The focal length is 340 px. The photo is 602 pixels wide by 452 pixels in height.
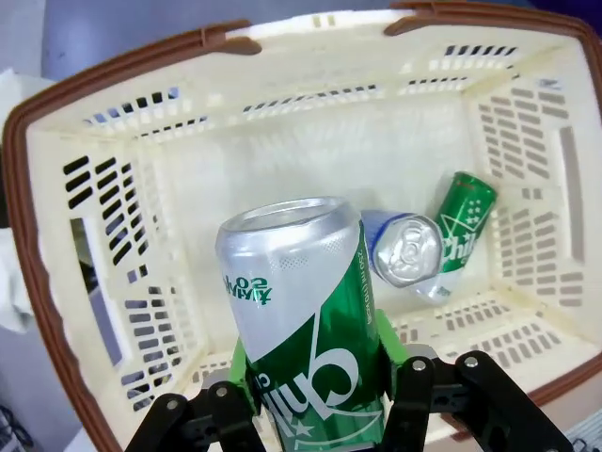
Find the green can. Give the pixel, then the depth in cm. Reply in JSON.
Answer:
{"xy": [303, 330], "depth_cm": 10.0}

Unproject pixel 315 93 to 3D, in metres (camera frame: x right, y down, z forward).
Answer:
(0.012, -0.116, 0.272)

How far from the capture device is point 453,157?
34.4 cm

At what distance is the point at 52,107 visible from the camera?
5.72 inches

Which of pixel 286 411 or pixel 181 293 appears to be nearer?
pixel 286 411

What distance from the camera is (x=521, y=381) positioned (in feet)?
0.62

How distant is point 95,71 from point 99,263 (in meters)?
0.13

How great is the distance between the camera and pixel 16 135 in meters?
0.14

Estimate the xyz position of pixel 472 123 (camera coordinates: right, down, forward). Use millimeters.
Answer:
(192, -120, 334)

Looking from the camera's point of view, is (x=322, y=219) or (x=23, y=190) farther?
(x=23, y=190)

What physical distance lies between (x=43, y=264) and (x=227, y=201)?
0.687 ft

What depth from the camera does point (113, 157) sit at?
250 mm

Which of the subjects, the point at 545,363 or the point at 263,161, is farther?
the point at 263,161

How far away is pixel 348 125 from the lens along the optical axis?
0.34m

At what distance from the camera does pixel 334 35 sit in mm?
157

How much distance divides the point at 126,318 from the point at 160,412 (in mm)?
169

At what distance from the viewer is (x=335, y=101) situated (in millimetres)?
317

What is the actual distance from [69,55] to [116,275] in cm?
101.8
